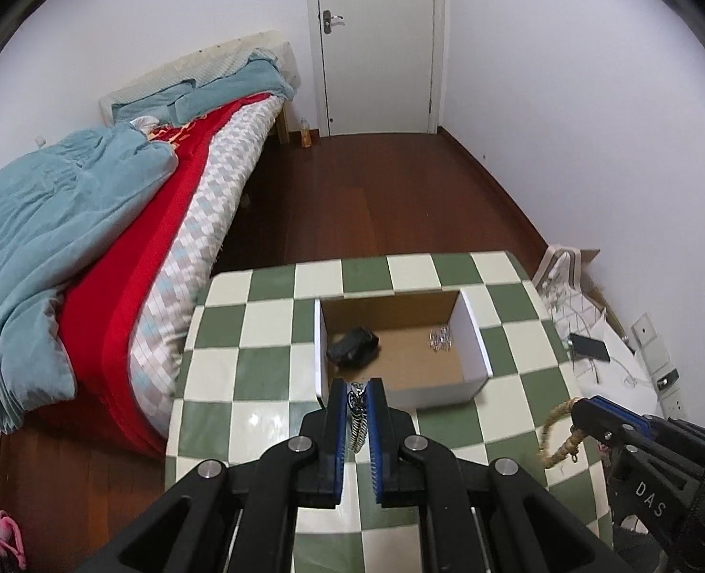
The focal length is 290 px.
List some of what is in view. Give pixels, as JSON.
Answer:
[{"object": "silver chain", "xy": [357, 422]}]

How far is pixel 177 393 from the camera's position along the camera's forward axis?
0.338 metres

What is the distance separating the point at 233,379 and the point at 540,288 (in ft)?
2.637

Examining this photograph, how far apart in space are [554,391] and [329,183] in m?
1.491

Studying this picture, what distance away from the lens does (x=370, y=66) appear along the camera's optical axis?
1.676 metres

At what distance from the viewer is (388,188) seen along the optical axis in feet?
4.943

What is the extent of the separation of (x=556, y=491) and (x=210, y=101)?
2.079m

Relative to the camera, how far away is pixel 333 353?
0.315m

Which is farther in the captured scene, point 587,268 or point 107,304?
point 587,268

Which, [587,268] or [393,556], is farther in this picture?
[587,268]

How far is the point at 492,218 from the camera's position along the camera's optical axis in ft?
4.367

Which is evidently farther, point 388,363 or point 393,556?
point 388,363

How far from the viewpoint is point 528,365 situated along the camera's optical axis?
1.136 ft

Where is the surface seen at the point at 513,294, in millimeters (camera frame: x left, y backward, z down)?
(-264, -432, 9)

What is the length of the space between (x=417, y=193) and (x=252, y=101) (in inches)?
41.03

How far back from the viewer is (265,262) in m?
1.149

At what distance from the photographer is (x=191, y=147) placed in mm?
848

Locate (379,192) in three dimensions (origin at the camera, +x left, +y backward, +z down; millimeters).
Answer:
(-142, -1473, -490)
